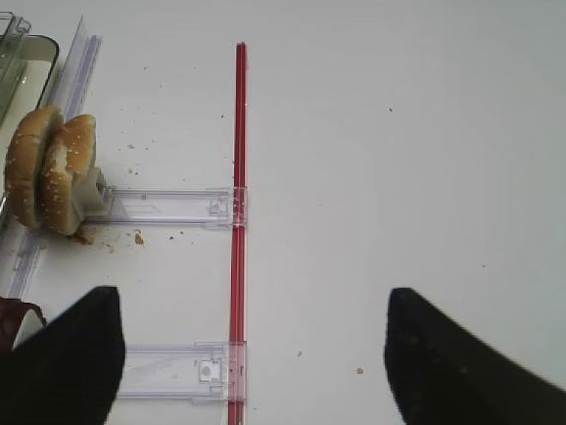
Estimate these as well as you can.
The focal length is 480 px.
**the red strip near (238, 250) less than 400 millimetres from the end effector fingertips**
yes

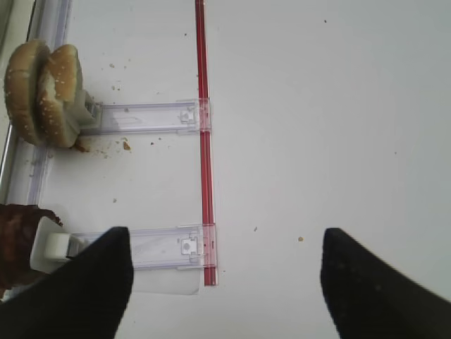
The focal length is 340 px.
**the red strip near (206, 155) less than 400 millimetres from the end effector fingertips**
yes

